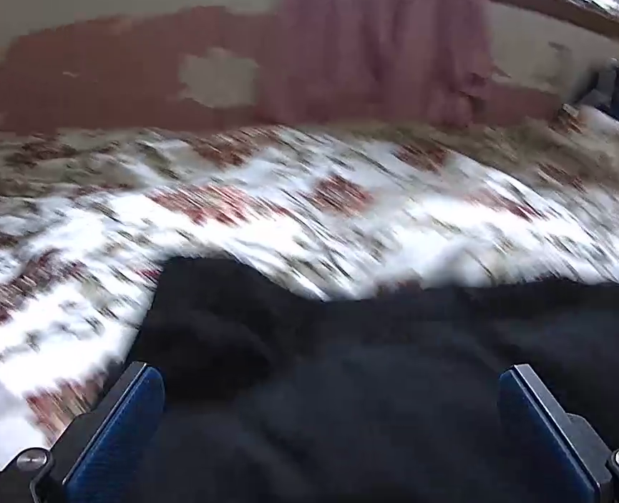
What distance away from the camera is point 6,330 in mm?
328

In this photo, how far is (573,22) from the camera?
3.801 feet

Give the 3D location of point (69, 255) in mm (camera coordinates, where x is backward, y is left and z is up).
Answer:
(-441, 268, -5)

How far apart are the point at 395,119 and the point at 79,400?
3.596 ft

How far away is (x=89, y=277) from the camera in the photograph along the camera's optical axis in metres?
0.40

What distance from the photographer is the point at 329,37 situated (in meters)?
1.09

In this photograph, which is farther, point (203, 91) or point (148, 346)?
point (203, 91)

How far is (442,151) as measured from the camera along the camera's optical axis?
38.76 inches

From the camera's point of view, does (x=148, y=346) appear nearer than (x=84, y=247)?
Yes

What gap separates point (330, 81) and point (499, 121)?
56.8cm

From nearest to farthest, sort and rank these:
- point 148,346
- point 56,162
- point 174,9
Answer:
point 148,346 < point 56,162 < point 174,9

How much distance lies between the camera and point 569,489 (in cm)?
6.7

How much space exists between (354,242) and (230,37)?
0.81 m

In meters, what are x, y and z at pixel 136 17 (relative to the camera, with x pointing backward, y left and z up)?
(-1.040, 0.491, 0.646)

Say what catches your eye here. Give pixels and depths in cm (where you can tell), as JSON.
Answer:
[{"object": "flowered bedspread", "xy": [338, 207], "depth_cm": 73.9}, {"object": "pink curtains", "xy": [374, 36], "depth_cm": 107.6}, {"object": "large black garment", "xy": [374, 501]}]

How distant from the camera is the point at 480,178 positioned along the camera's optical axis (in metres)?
0.81

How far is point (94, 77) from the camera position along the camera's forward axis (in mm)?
1086

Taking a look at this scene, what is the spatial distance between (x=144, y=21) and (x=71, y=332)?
104.5 centimetres
